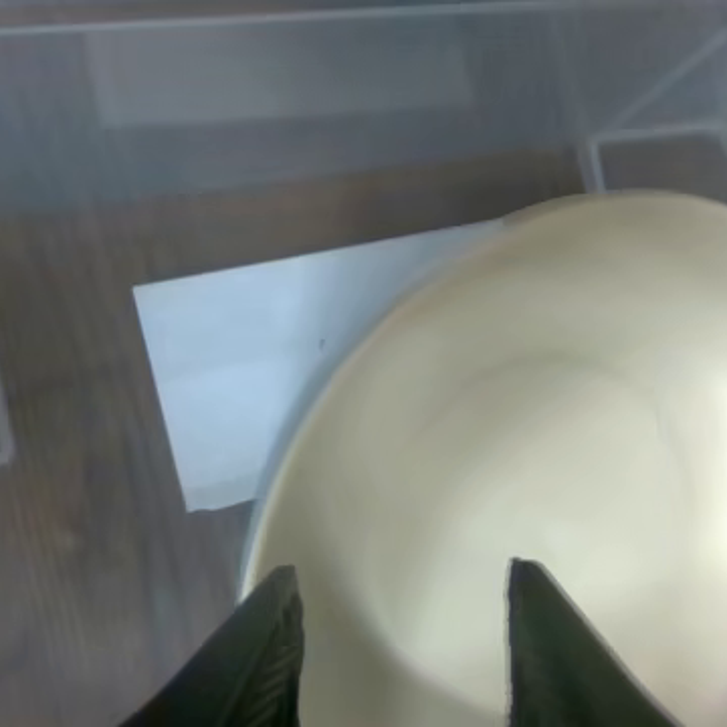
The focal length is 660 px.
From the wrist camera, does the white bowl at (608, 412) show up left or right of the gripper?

Right

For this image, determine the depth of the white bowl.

21.8 cm

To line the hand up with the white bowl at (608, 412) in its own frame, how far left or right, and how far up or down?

7.2 cm to the right, 3.5 cm down

